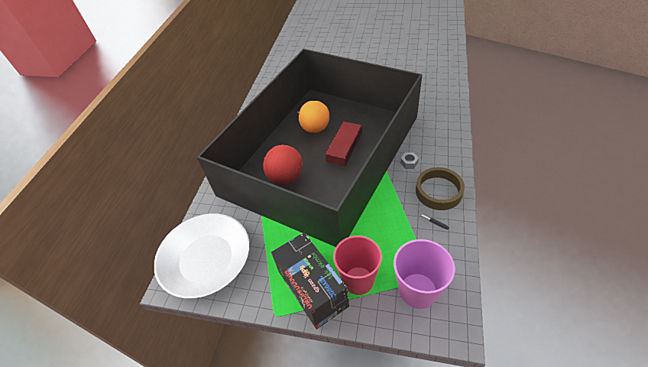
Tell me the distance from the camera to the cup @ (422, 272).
About 65.0 centimetres
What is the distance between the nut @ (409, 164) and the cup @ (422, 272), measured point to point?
About 24.8 centimetres
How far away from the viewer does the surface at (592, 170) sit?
About 193.6 centimetres
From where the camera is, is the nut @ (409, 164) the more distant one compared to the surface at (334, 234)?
Yes
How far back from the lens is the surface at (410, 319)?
About 61.4 centimetres
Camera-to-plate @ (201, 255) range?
About 72.2 centimetres
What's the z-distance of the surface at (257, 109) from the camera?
About 84.4 centimetres
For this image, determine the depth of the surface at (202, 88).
About 125.1 centimetres
